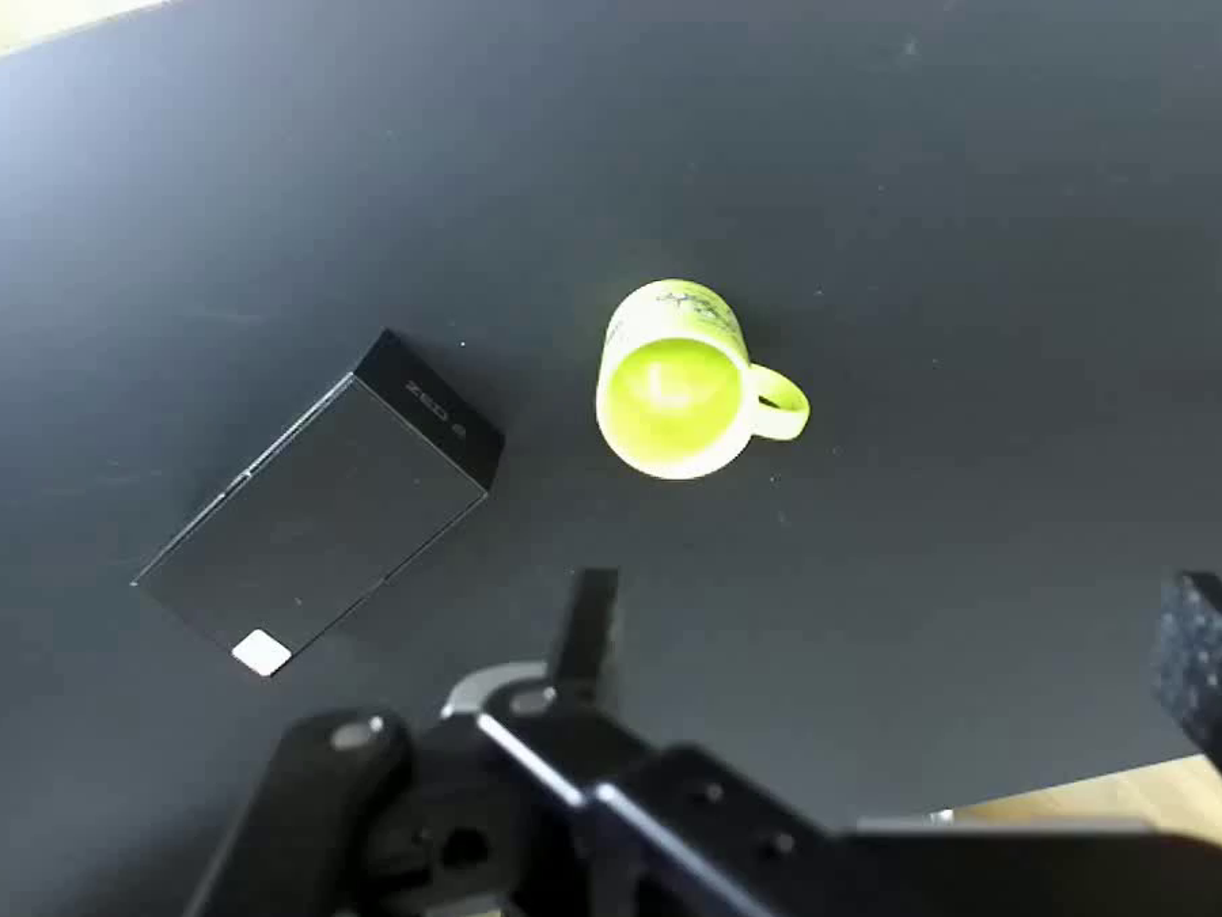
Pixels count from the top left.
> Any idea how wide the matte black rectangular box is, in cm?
I'd say 9.9 cm.
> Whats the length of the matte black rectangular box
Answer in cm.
Around 20.9 cm, longest side.
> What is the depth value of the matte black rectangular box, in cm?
I'd estimate 56.0 cm.
